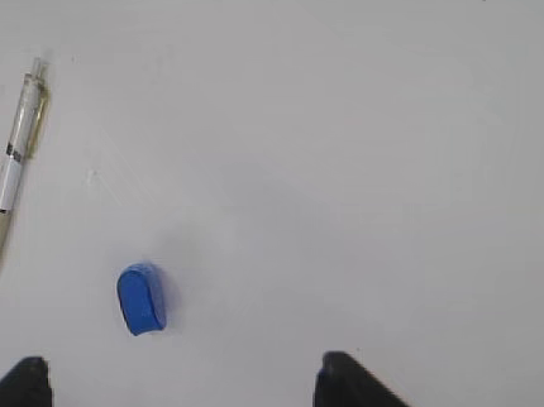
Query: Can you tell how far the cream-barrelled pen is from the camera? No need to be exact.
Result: Approx. 38cm.
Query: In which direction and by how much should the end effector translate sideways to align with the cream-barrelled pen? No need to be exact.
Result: Left: 9cm.
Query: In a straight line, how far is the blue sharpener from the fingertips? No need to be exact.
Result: Approx. 22cm.
